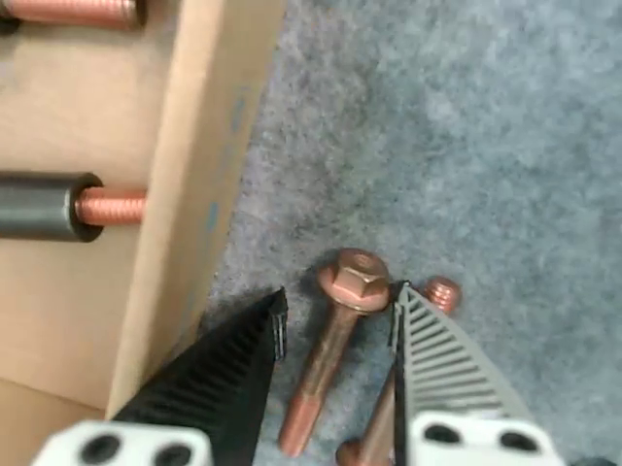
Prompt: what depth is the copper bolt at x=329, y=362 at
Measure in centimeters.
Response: 13.6 cm

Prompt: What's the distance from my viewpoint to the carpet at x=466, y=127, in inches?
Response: 4.6 in

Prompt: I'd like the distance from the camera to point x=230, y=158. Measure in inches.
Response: 4.4 in

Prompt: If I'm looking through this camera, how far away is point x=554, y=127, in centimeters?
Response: 11.6 cm

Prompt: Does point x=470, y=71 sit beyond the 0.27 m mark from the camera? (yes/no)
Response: no

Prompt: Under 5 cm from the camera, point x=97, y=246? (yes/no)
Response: no

